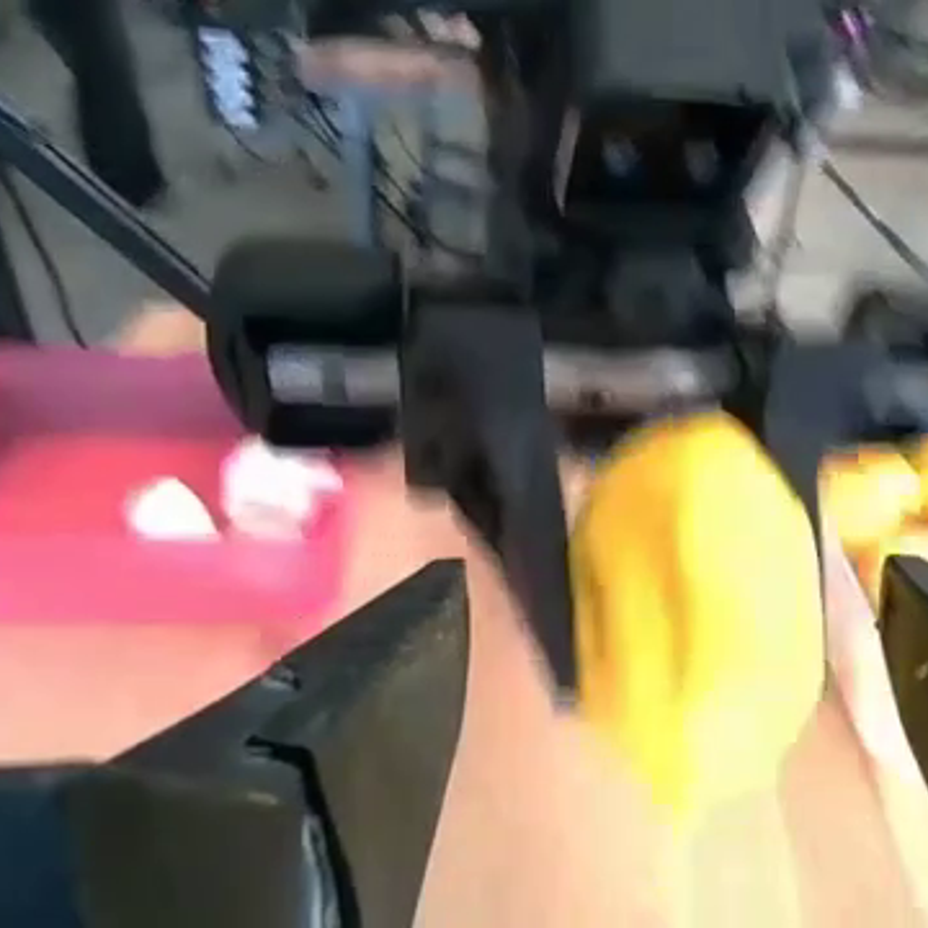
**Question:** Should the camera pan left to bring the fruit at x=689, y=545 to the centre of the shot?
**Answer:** no

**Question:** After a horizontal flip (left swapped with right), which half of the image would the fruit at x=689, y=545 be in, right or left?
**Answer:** left

